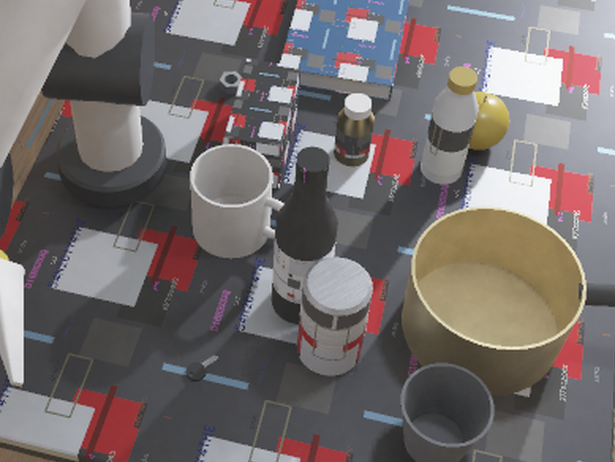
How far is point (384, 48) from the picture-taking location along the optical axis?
133.4cm

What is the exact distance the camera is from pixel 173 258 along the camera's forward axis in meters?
1.152

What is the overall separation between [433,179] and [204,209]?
0.290 m

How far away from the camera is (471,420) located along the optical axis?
1.022m

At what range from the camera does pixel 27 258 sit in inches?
44.88

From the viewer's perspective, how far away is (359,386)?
42.20 inches

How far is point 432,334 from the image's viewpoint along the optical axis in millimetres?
1036

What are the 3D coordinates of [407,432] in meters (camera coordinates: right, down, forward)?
(0.092, 0.187, 0.992)

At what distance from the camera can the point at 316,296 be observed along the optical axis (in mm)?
988

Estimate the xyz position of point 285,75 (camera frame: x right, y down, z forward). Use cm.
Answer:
(-2.6, -18.2, 122.5)

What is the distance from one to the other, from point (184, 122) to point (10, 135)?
32.9cm

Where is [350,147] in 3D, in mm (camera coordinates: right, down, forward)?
(49, -96, 1221)

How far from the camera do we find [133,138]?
115.7cm

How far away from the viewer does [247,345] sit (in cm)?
109.2

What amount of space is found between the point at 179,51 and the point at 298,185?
459 mm
